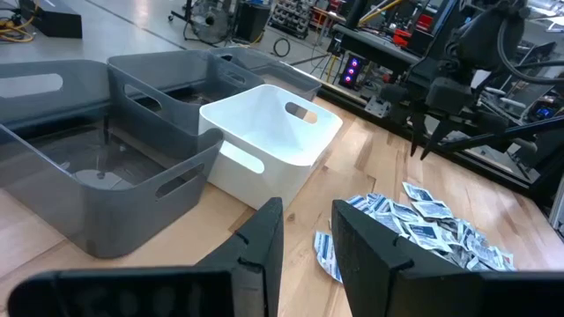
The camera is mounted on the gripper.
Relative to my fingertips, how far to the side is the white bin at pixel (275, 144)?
2.7 centimetres left to line up with the white bin at pixel (275, 144).
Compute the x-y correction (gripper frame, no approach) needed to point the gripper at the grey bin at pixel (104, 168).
To center the grey bin at pixel (104, 168) on the tool axis, the gripper moves 23.0 centimetres left and 7.4 centimetres down.
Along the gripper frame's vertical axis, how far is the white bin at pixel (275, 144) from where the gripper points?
The TCP, moving up or down in the gripper's own frame to center on the white bin at pixel (275, 144), needs to go 8.7 centimetres down.
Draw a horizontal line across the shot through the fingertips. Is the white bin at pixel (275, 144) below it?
No.
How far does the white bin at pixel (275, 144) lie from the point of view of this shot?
About 48.0 centimetres from the camera.
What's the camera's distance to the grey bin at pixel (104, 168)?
Looks like 34.4 centimetres.
